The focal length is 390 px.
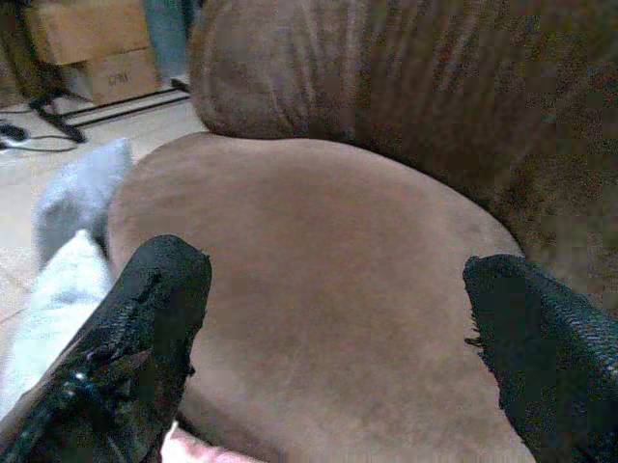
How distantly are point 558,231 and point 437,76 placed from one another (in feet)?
1.04

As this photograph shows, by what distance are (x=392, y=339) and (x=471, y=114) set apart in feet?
1.30

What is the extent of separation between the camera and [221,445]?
35.6cm

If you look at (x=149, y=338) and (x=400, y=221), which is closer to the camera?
(x=149, y=338)

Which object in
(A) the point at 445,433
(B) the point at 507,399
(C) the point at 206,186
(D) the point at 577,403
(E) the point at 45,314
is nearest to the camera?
(D) the point at 577,403

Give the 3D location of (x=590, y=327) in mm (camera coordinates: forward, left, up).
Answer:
(66, -47, -17)

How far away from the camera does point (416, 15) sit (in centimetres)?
64.1

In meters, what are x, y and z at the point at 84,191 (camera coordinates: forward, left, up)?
(0.603, 0.346, 0.057)

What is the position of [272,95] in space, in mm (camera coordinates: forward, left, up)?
(730, 68, 248)

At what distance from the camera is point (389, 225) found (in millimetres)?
516

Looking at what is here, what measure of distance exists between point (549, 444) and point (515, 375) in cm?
1.4

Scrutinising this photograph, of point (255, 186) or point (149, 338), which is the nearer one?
point (149, 338)

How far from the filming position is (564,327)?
2.67 inches

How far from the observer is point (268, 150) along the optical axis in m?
0.68

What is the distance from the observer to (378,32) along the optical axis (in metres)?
0.68

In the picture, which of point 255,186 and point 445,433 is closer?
point 445,433

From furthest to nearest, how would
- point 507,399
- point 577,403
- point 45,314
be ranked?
point 45,314 > point 507,399 > point 577,403

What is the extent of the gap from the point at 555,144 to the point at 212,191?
0.45m

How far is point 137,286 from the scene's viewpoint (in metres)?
0.07

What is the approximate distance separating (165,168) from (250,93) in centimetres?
21.8

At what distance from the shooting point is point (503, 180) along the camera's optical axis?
575 mm

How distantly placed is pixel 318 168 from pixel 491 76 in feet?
0.94

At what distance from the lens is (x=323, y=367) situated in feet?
1.17
